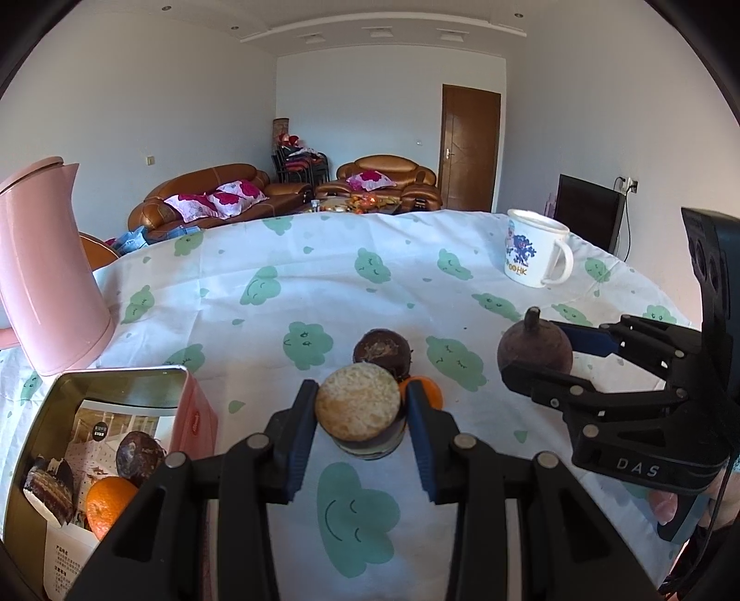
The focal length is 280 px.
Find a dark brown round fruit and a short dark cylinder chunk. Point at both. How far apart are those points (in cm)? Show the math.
Dark brown round fruit: at (383, 352), depth ≈ 20.3 cm
Short dark cylinder chunk: at (358, 408), depth ≈ 10.2 cm
Offset across the image ≈ 1.9 cm
Depth offset = 20.3 - 10.2 = 10.1 cm
Total distance = √(offset across the image² + depth offset²) = √(1.9² + 10.1²) = 10.3 cm
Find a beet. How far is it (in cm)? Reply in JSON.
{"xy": [534, 349], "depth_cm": 13.5}
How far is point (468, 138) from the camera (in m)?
3.311
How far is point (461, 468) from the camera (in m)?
0.068
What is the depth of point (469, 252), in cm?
40.6
